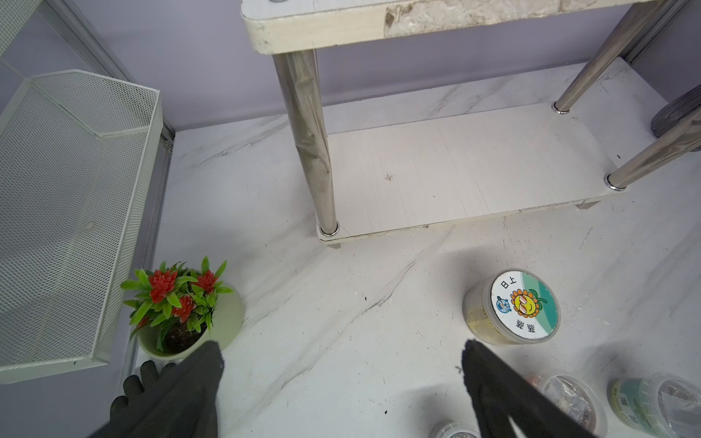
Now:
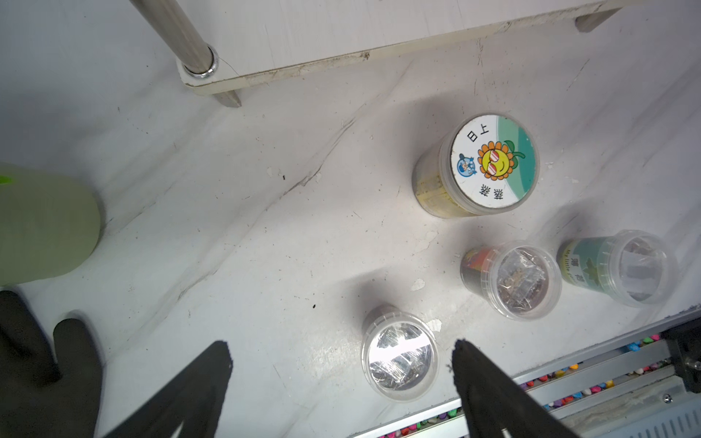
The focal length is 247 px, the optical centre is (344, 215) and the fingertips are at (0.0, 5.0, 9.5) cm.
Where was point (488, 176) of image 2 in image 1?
[521, 314]
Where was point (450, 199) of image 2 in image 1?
[495, 328]
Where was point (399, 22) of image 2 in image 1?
[446, 209]
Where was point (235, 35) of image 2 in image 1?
[349, 213]
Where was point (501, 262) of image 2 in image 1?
[546, 387]
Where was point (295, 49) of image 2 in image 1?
[383, 221]
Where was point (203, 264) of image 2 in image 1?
[302, 360]
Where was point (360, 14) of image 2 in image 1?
[422, 203]
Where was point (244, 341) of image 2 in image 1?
[327, 437]
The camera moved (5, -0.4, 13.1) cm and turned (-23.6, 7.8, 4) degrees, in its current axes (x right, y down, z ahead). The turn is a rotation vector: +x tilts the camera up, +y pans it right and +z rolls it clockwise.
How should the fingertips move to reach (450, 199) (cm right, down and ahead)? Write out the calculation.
Same point in image 1: (495, 328)
Lens distortion: small
With the camera's turn undone = (495, 328) rotated by (23.6, -7.8, -4) degrees = (445, 208)
Shift in y = 208 - 199 = 9 px, too small to triangulate
Estimated depth ≈ 21.8 cm
Right of the camera = (x - centre x) · depth / focal length = (450 - 344) · 21.8 / 247 = 9.4 cm
Down from the camera = (y - centre y) · depth / focal length = (199 - 215) · 21.8 / 247 = -1.4 cm
From the fingertips = (right, down, depth) - fingertips = (9.4, -1.4, 21.8) - (0.0, 5.0, 9.5) = (9.4, -6.4, 12.3) cm
Would closing now pinch that exact spot? no
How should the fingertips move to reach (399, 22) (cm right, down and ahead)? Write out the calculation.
Same point in image 1: (446, 209)
Lens distortion: small, but non-square pixels can throw off triangulation
Estimated depth ≈ 23.2 cm
Right of the camera ≈ 5.2 cm
Down from the camera ≈ -17.0 cm
From the fingertips = (right, down, depth) - fingertips = (5.2, -17.0, 23.2) - (0.0, 5.0, 9.5) = (5.2, -22.0, 13.7) cm
Would closing now pinch that exact spot? no
